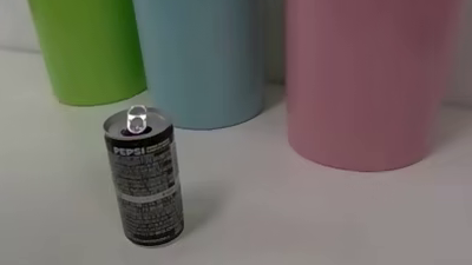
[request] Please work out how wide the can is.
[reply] Around 4.8 centimeters.
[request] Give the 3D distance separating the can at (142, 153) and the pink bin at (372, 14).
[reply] Around 21.6 centimeters.
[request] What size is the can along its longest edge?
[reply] Around 11.2 centimeters.
